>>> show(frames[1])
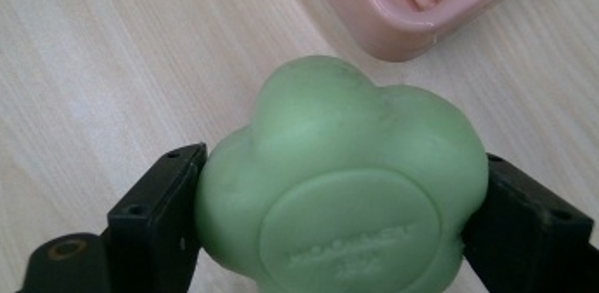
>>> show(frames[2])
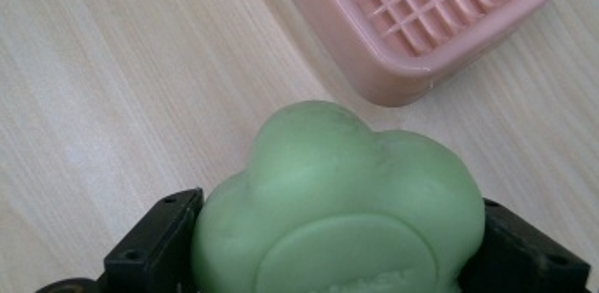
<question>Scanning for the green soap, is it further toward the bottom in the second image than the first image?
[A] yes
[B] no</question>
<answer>A</answer>
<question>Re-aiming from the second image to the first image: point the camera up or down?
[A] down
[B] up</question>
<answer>A</answer>
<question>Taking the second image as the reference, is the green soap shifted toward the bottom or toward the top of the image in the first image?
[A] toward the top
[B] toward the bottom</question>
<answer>A</answer>
